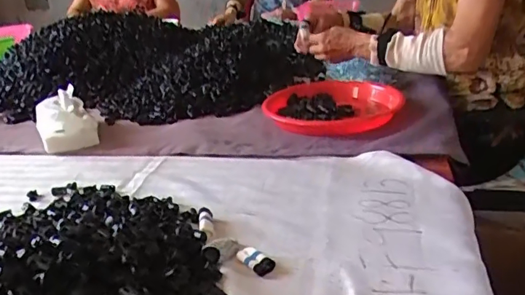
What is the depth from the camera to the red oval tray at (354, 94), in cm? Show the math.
Opposite edges: (261, 106), (402, 106)
Real span across the line of sight ≈ 23.7 cm
Span in the image = 402 - 261 = 141 px
Focal length ≈ 490 px
Depth = focal length × real span / span in the image = 490 × 23.7 / 141 = 82.4 cm
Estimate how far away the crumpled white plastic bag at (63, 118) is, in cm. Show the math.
Opposite edges: (59, 88), (82, 148)
Real span across the line of sight ≈ 11.4 cm
Span in the image = √((82 - 59)² + (148 - 88)²) = 64 px
Depth = focal length × real span / span in the image = 490 × 11.4 / 64 = 87.3 cm
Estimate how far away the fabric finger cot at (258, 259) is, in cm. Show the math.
Opposite edges: (241, 249), (271, 271)
Real span across the line of sight ≈ 3.9 cm
Span in the image = √((271 - 241)² + (271 - 249)²) = 37 px
Depth = focal length × real span / span in the image = 490 × 3.9 / 37 = 51.6 cm
